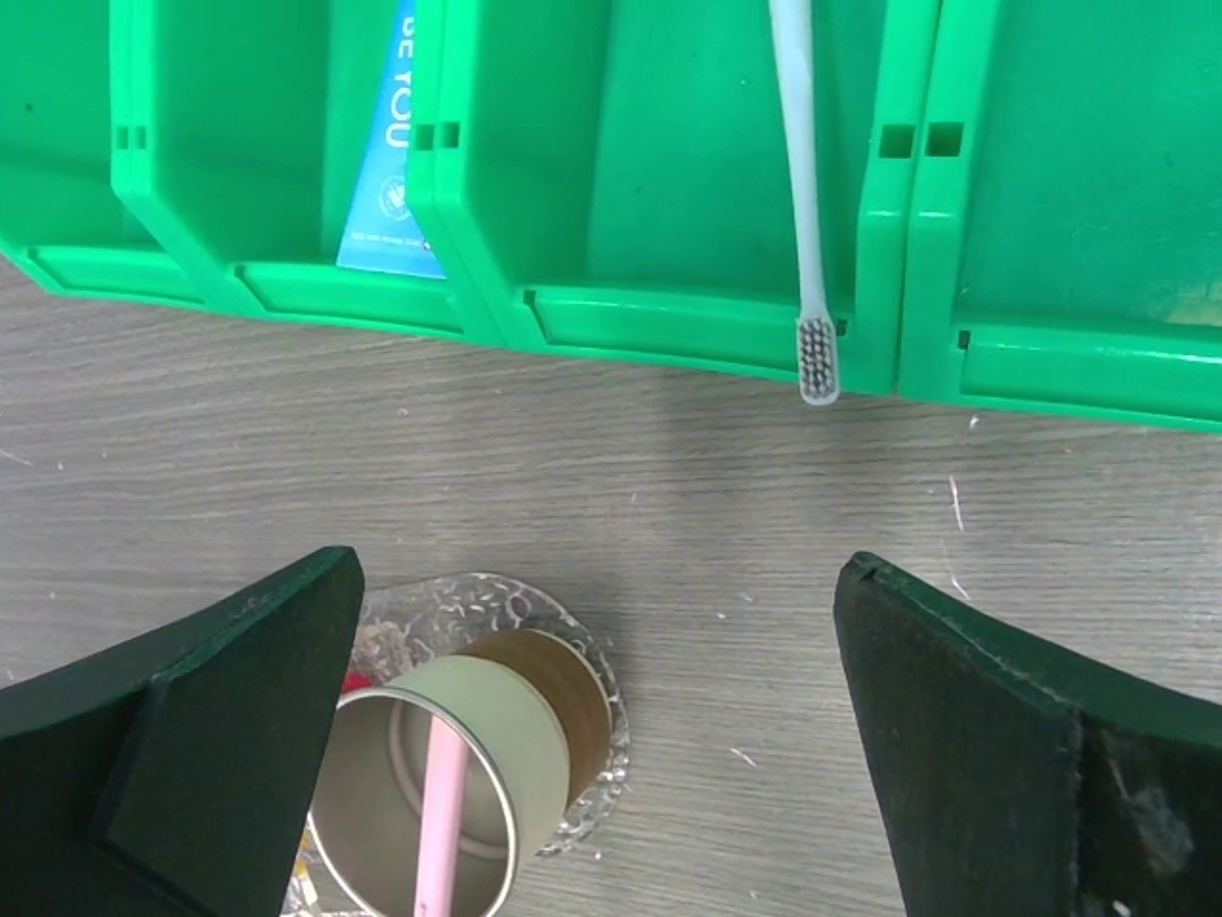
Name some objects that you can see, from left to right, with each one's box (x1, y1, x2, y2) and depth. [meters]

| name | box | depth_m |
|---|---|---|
| green plastic bin | [111, 0, 498, 344] | 0.289 |
| clear glass plate | [281, 573, 630, 917] | 0.340 |
| blue toothpaste box | [336, 0, 443, 279] | 0.270 |
| green plastic bin | [409, 0, 936, 394] | 0.279 |
| pink toothbrush | [414, 714, 468, 917] | 0.258 |
| white toothbrush | [769, 0, 840, 407] | 0.219 |

